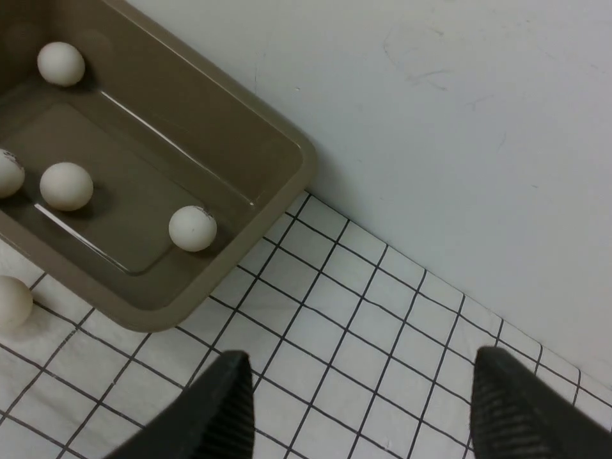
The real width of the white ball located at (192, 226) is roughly 3.9 centimetres.
